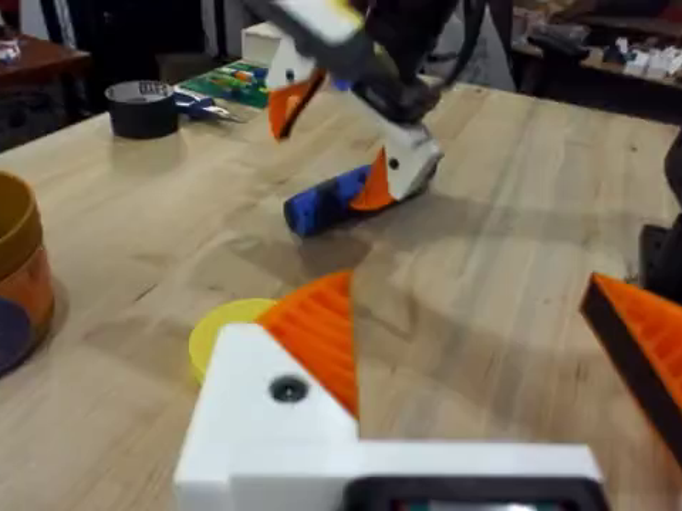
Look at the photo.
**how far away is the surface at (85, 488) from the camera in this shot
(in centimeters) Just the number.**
28.9

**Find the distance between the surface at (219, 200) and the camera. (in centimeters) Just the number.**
55.5

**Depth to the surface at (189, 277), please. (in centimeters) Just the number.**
44.7

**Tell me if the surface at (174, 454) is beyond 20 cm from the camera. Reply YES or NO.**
YES.

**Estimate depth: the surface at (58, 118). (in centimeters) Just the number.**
290.2

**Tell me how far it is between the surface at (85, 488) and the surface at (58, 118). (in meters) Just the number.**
3.103

